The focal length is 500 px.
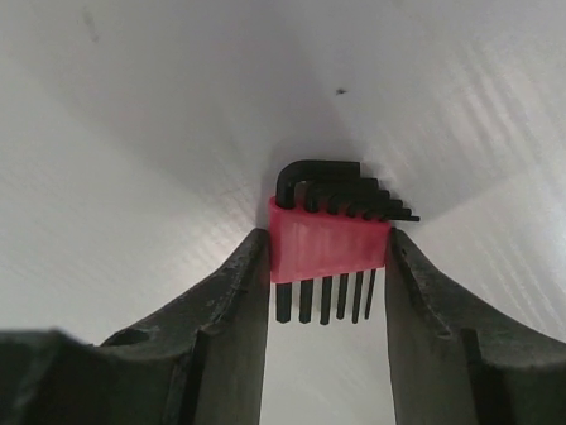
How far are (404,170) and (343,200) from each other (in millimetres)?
19

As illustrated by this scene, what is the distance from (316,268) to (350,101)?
51mm

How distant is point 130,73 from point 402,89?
0.224ft

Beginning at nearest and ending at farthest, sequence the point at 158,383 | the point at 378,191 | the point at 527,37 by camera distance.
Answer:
the point at 158,383 < the point at 527,37 < the point at 378,191

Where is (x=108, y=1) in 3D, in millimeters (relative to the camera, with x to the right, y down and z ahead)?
(-40, -49, 116)

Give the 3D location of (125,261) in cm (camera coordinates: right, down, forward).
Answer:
(-4.9, 1.5, 16.3)

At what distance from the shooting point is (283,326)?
176 millimetres

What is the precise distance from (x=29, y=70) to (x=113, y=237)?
5.4 centimetres

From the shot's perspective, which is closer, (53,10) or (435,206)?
(53,10)

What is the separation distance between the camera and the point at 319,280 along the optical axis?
0.16 meters

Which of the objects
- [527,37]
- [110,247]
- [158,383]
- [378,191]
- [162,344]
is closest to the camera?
[158,383]

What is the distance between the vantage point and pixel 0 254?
0.17m

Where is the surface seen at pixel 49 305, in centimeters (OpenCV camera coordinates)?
(-7.9, 3.1, 17.9)

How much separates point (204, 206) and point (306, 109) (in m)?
0.04

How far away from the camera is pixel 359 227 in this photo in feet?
0.46

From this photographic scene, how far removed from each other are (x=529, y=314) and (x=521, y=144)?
67 millimetres

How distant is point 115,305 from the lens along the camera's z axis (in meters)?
0.18

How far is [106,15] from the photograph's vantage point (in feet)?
0.39

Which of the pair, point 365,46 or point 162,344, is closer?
point 162,344

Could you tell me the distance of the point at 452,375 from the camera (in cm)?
6.4

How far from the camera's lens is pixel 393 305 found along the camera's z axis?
121 mm

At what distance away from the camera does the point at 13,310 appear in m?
0.18

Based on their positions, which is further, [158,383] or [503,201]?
[503,201]
